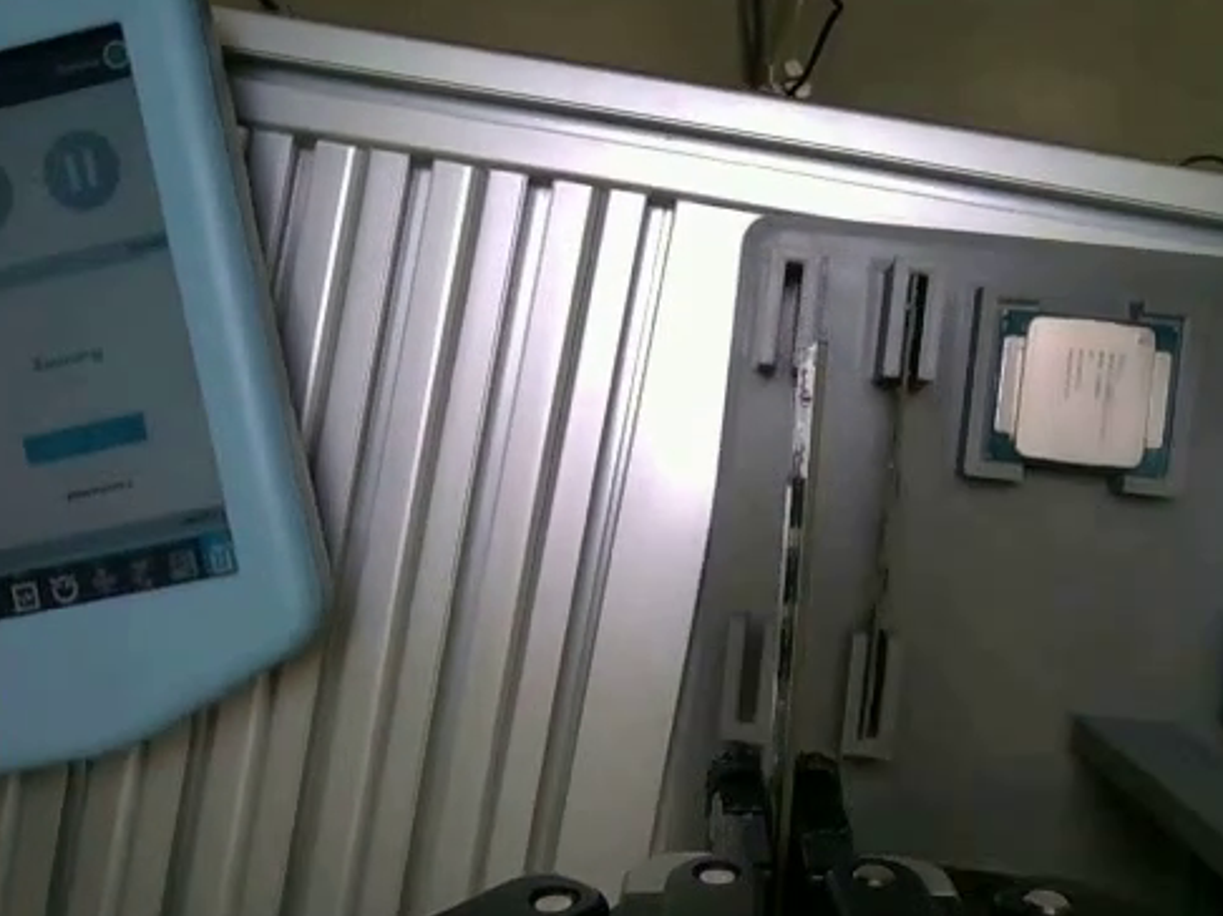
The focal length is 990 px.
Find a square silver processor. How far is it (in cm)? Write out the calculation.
Position in the image: (1085, 386)
Edge pixels: (1000, 384), (1168, 400)
Size in pixels = √((1168 − 1000)² + (400 − 384)²) = 169 px
True size ≈ 4.9 cm
Depth = focal length × true size / size in pixels = 990 × 4.9 / 169 = 28.7 cm
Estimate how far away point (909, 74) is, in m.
1.154
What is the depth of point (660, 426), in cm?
31.5
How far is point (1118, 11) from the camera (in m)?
1.145
